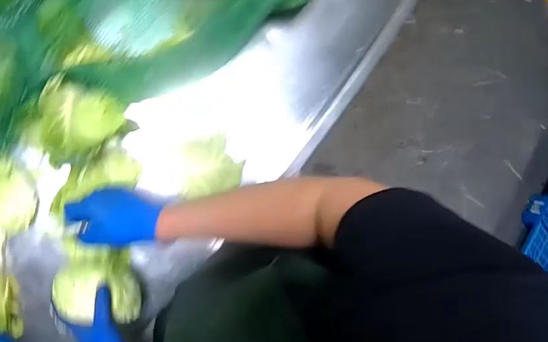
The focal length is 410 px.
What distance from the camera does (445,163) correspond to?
5.524 feet

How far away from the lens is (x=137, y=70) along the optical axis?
54.8 cm

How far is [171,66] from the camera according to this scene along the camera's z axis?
55.6cm

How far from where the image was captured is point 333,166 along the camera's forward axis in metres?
1.591

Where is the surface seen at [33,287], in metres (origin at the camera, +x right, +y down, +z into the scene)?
(-0.404, 0.218, 0.594)

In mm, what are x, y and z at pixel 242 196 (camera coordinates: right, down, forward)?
(-34, 28, 448)

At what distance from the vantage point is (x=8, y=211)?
0.556m

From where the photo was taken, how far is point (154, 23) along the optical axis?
1.950 feet

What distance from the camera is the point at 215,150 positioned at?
623 millimetres

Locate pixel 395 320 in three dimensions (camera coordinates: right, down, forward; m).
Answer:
(0.085, 0.103, 0.256)

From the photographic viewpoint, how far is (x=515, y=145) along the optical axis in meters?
1.777

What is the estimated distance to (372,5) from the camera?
0.697 meters
